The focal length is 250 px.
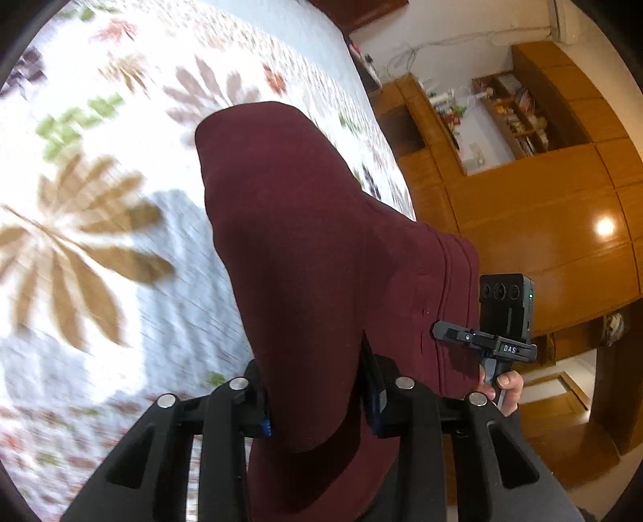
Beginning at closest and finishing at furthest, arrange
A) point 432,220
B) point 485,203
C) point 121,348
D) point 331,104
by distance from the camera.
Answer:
point 121,348, point 331,104, point 485,203, point 432,220

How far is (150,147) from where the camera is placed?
5.73 inches

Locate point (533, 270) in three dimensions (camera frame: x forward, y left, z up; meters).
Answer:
(1.006, -1.196, 0.019)

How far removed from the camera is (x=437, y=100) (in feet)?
4.703

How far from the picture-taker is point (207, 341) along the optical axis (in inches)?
6.20

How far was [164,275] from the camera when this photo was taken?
142 mm

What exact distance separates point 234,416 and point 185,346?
0.340 ft

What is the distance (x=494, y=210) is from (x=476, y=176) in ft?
0.814

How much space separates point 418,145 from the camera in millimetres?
1532

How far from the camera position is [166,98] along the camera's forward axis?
160mm

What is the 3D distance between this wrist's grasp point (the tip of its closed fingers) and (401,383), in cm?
6.1

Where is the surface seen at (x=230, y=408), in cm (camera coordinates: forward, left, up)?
(6.5, 2.8, -4.2)

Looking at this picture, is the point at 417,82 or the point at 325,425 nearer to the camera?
the point at 325,425

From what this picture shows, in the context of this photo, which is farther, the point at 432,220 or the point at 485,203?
the point at 432,220

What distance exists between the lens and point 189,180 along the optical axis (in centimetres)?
17.1

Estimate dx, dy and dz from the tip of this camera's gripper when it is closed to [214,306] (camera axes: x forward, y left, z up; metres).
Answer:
(0.039, 0.078, 0.010)

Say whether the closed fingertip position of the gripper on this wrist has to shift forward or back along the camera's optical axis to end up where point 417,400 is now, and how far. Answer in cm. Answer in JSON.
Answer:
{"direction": "back", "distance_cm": 6.4}

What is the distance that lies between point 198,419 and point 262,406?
0.023 m

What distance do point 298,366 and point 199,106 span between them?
26.3 centimetres

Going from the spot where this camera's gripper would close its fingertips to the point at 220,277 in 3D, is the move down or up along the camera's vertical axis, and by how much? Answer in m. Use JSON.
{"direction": "up", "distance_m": 0.032}

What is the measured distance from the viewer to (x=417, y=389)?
7.3 cm

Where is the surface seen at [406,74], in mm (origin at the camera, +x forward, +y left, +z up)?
(1488, -725, 1686)

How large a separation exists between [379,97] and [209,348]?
223.6cm

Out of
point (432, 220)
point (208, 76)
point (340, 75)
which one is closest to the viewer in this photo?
point (208, 76)

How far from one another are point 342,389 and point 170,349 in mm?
117

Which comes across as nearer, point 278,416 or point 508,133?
point 278,416

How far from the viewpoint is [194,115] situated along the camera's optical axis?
7.23 inches
